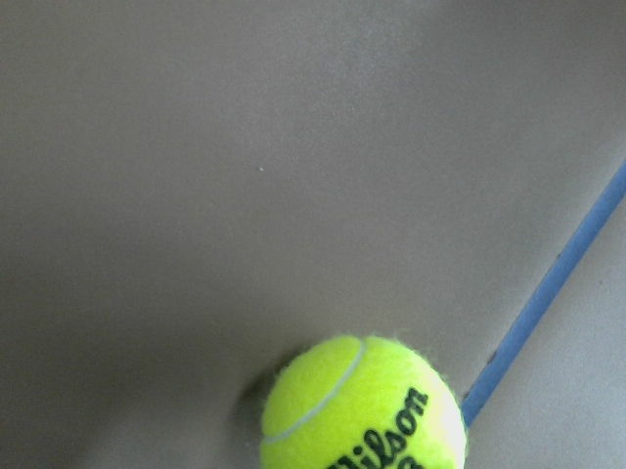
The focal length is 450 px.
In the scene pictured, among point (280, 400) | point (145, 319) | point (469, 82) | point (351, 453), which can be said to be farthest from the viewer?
point (469, 82)

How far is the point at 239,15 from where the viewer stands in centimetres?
17.4

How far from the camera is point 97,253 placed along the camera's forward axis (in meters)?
0.168

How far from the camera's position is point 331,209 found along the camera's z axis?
0.184 m

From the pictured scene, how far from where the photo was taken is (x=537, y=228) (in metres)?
0.202

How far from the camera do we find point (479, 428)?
0.201 meters

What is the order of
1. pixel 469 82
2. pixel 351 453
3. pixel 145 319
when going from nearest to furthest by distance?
pixel 351 453, pixel 145 319, pixel 469 82

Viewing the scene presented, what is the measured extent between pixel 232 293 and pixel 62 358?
0.066 m

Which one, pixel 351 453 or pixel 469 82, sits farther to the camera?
pixel 469 82

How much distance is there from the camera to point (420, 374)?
143 mm

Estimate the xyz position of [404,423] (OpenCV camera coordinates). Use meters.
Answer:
(0.026, 0.055, 0.130)

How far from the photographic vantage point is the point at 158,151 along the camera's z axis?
0.171m

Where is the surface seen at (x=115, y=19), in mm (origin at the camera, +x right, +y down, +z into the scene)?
(-73, -79, 166)

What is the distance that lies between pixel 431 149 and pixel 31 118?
6.06 inches

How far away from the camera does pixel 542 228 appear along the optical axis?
0.665 ft

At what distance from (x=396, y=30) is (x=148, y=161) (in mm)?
113

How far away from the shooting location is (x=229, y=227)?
0.177 meters

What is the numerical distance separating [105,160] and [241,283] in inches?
2.69

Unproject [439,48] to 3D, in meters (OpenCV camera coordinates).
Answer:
(0.053, -0.078, 0.190)

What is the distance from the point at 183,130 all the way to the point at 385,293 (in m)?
0.104

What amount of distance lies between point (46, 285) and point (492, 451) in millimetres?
198

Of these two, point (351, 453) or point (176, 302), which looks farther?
point (176, 302)

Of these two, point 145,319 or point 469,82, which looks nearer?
point 145,319
